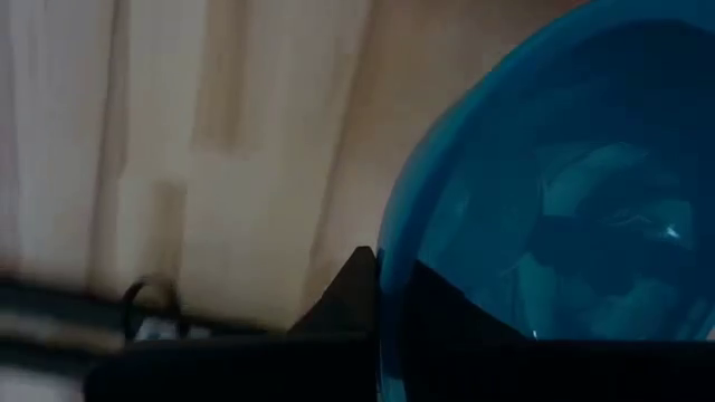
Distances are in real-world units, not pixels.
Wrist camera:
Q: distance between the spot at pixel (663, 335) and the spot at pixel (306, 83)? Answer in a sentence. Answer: From the spot at pixel (663, 335) to the spot at pixel (306, 83) it is 21.3 cm.
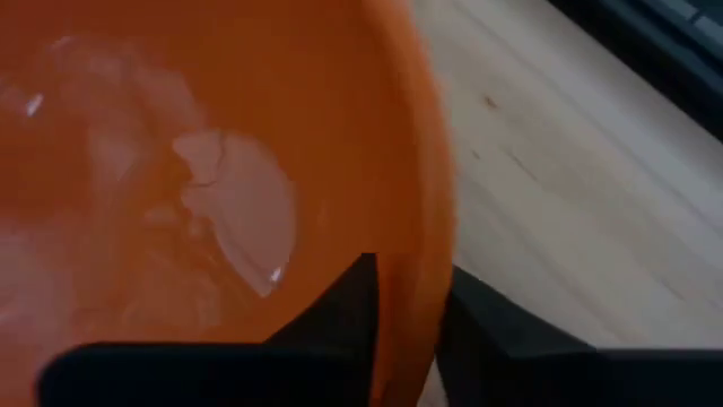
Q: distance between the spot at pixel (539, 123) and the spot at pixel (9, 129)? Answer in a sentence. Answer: From the spot at pixel (539, 123) to the spot at pixel (9, 129) it is 24.5 cm.
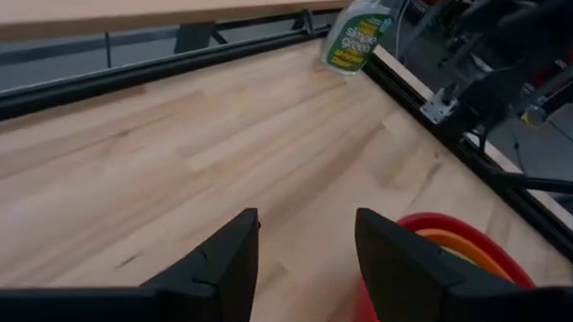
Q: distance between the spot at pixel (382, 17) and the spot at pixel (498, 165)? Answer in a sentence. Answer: From the spot at pixel (382, 17) to the spot at pixel (498, 165) it is 43.0 cm.
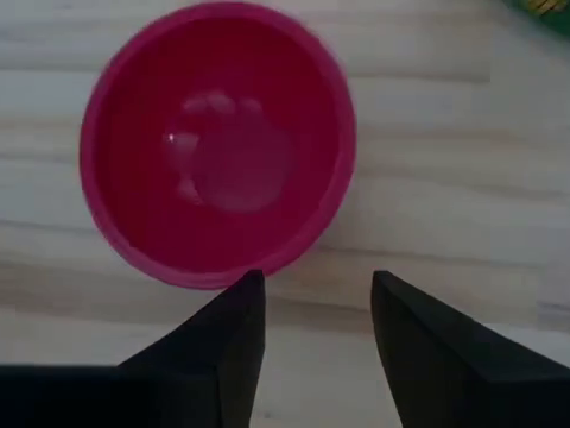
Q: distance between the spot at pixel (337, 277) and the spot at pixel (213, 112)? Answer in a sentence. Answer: From the spot at pixel (337, 277) to the spot at pixel (213, 112) it is 10.7 cm.
